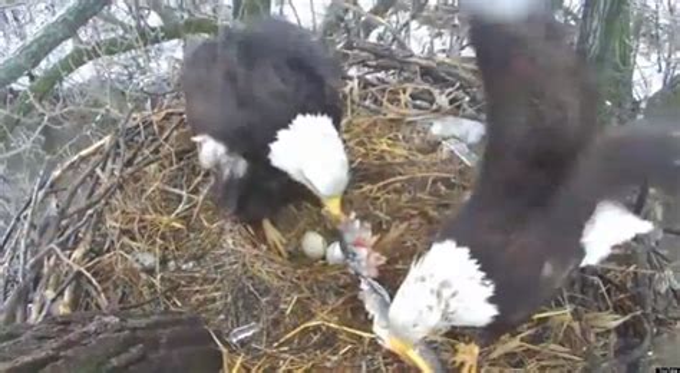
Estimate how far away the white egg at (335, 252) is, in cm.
191.4
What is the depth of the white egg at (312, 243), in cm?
199.7
